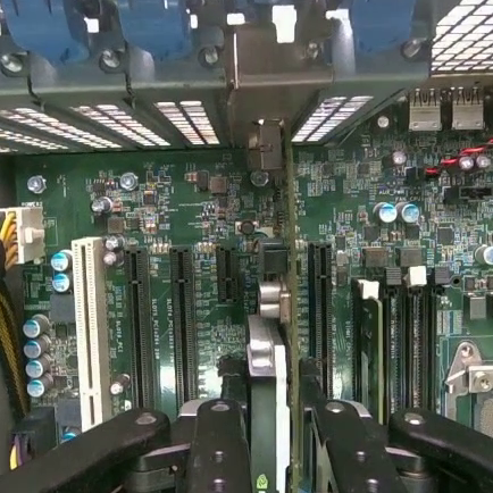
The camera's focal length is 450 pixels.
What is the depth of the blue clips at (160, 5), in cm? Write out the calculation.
True span: about 1.1 cm
Opposite edges: (120, 11), (184, 3)
Apparent span = sqrt((184 - 120)^2 + (11 - 3)^2) = 64 px
Distance = focal length * true span / apparent span = 450 * 1.1 / 64 = 7.7 cm
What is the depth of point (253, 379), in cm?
13.1
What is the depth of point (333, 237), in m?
0.20
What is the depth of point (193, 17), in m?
0.09
